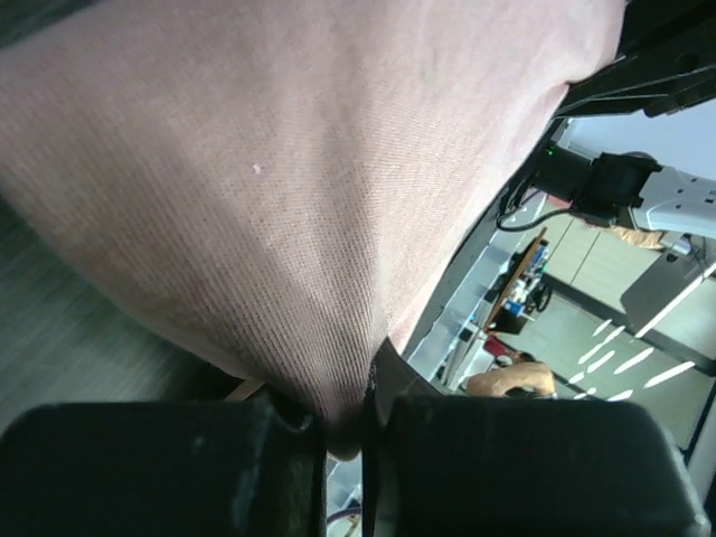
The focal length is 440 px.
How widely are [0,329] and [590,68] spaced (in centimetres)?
23.9

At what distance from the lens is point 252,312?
3.37 inches

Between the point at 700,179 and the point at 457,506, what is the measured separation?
1.991 feet

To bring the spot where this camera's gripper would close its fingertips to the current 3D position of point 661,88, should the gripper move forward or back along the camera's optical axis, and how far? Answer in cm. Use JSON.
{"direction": "forward", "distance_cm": 6.2}

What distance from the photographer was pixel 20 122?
7.1 centimetres

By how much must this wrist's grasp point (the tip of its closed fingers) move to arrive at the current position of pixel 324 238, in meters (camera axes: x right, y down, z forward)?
(-0.004, -0.025, -0.050)

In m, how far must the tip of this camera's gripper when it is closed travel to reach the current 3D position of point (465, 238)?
0.380

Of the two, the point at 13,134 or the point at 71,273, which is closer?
the point at 13,134

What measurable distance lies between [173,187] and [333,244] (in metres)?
0.036

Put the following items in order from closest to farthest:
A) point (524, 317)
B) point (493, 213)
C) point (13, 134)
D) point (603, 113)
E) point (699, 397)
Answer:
point (13, 134), point (603, 113), point (493, 213), point (524, 317), point (699, 397)

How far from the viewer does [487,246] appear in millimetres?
627

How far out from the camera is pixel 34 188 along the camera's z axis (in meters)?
0.073

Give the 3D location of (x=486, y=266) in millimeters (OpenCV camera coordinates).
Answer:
(221, -7, 764)

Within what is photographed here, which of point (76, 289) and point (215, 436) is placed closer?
point (215, 436)

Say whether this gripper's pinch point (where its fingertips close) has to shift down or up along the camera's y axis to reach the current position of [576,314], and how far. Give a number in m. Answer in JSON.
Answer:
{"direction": "down", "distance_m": 0.399}

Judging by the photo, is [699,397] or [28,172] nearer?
[28,172]

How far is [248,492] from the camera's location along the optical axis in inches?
1.31

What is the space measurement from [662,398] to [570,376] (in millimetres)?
800

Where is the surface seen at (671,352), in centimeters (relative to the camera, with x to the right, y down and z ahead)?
(282.7, 74.1, 392.5)

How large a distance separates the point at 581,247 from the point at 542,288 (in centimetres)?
66.8

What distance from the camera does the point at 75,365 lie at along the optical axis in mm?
113

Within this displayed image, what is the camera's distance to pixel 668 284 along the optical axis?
1101mm

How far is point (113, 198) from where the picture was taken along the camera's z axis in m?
0.077

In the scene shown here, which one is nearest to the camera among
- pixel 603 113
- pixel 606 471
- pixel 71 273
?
pixel 606 471

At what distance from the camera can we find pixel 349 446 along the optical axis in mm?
95

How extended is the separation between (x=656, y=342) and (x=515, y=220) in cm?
419.6

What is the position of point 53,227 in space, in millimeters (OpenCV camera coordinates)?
(-54, -8, 76)
